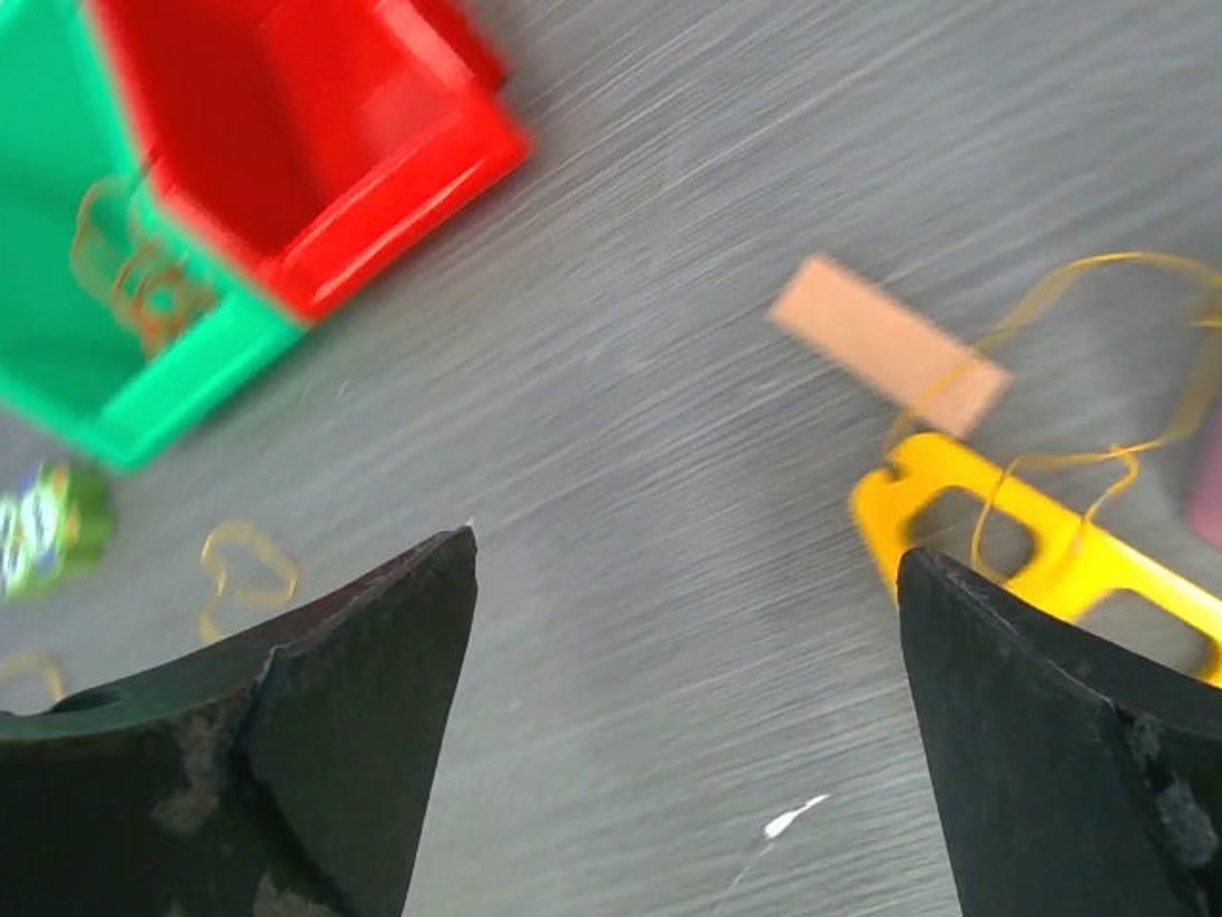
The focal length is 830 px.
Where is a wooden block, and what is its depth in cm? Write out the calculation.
Pixel: (833, 310)
Opposite edges: (791, 282), (986, 410)
Apparent size = √((986 − 791)² + (410 − 282)²) = 233 px
Actual size ≈ 7.5 cm
Depth = focal length × actual size ÷ apparent size = 830 × 7.5 ÷ 233 = 26.7 cm
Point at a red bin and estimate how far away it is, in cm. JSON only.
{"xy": [327, 128], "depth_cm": 37.4}
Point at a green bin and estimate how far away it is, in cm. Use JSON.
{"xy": [18, 134], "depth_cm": 38.3}
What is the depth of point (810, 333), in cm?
27.2
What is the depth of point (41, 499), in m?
0.41
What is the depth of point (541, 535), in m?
0.32
